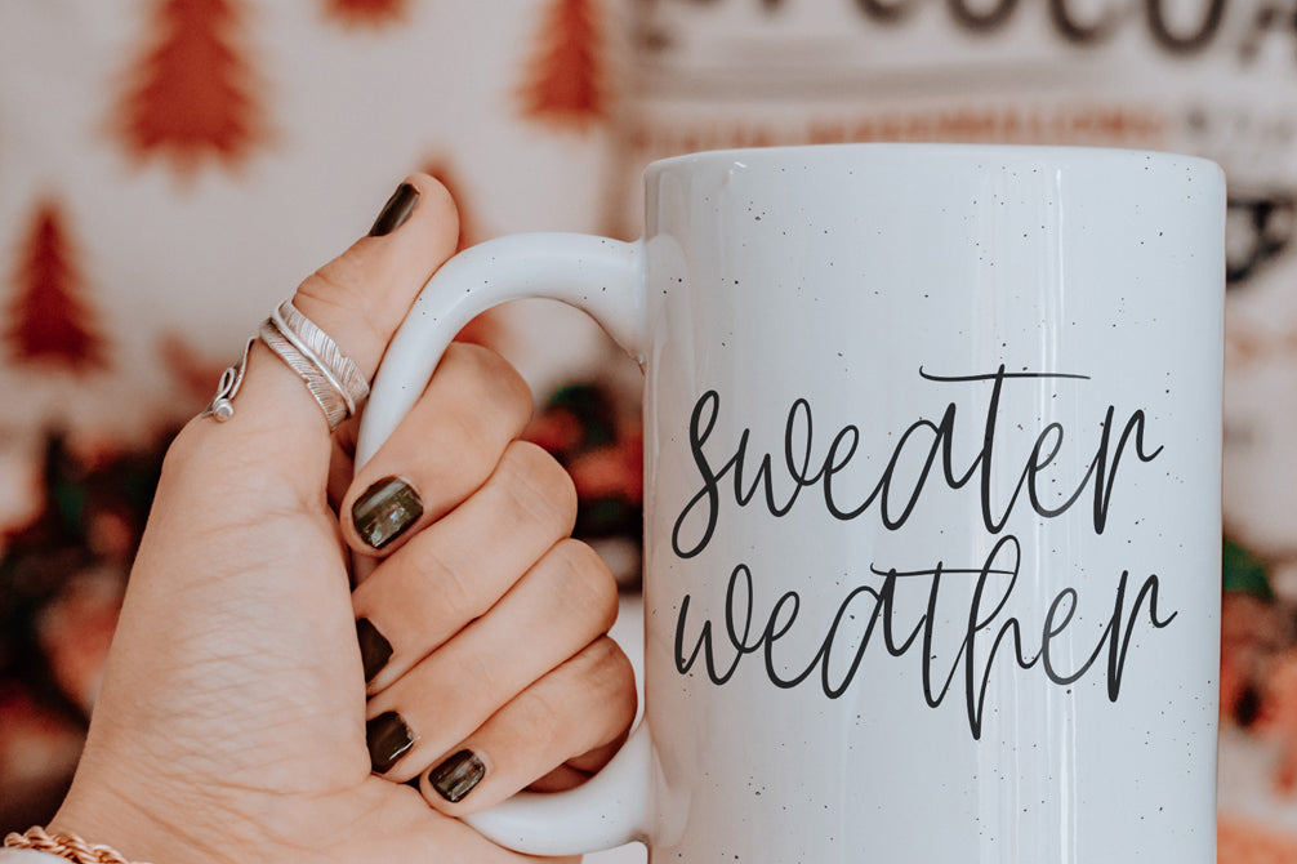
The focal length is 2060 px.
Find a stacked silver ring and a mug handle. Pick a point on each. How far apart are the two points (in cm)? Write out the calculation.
Stacked silver ring: at (303, 363), depth ≈ 32.8 cm
Mug handle: at (401, 386), depth ≈ 31.8 cm
Gap across the image ≈ 1.8 cm
Depth gap = 32.8 - 31.8 = 1.0 cm
Straight-line distance = sqrt(gap across the image^2 + depth gap^2) = sqrt(1.8^2 + 1.0^2) = 2.1 cm
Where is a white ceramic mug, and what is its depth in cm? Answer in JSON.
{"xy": [904, 561], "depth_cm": 28.4}
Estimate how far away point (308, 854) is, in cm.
34.7
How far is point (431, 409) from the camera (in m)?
0.33
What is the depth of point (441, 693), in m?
0.33
